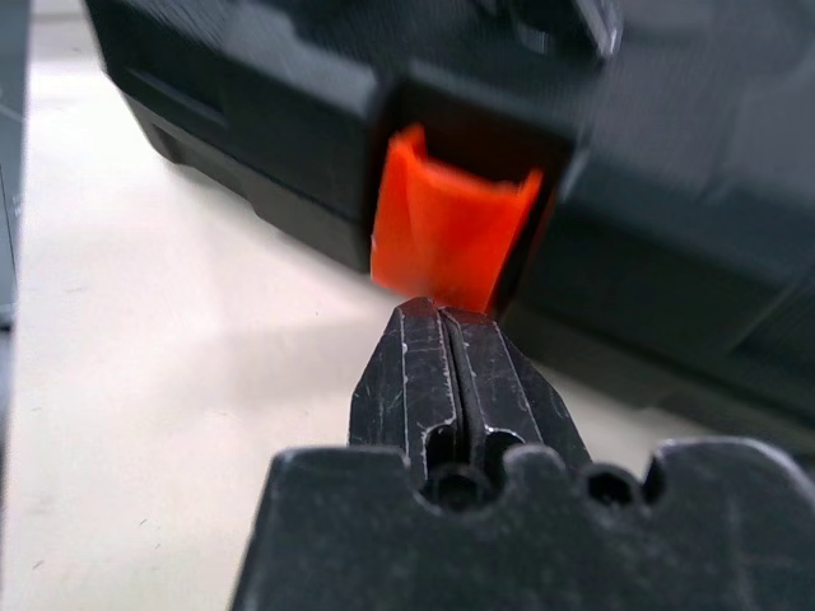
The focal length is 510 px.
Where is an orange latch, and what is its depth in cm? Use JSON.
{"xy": [448, 225], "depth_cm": 8.5}
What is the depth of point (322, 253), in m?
0.135
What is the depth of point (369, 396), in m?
0.068
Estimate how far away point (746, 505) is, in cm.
4.6
